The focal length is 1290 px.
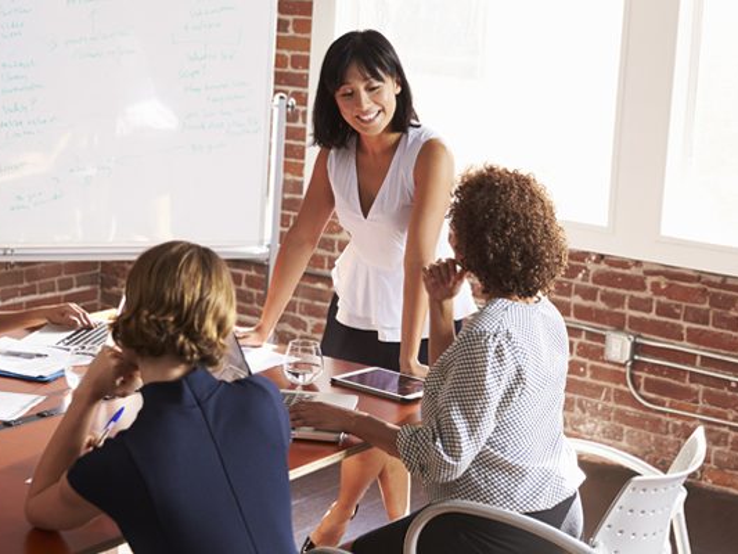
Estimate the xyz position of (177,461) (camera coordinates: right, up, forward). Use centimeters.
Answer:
(-31, -30, 209)

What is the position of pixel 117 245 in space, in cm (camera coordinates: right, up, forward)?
(-92, 11, 469)

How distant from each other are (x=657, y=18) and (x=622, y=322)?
3.83 ft

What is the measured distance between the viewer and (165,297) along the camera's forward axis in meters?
2.17

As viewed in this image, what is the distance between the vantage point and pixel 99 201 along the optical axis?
15.2ft

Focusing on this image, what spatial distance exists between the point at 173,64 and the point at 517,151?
1.46m

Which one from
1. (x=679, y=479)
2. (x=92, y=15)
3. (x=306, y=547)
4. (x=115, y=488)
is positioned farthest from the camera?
(x=92, y=15)

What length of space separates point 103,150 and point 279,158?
0.68 meters

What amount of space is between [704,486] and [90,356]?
8.83ft

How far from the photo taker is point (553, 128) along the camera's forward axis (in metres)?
5.16

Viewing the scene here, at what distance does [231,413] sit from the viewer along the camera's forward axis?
2183 mm

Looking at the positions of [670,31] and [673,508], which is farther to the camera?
[670,31]

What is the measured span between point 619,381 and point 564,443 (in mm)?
2411

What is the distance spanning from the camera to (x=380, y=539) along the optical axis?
9.09 feet

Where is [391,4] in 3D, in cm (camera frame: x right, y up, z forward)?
(9, 115, 544)

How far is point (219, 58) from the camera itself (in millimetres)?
4729

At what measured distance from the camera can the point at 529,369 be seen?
2.60m

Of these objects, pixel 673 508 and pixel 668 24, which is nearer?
pixel 673 508

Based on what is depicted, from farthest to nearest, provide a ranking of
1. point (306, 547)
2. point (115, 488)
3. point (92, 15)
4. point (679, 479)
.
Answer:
1. point (92, 15)
2. point (306, 547)
3. point (679, 479)
4. point (115, 488)

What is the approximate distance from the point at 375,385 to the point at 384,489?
2.30ft

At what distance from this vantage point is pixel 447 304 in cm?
317

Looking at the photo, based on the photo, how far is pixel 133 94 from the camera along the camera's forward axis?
4.62 metres

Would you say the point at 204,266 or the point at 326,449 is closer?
the point at 204,266
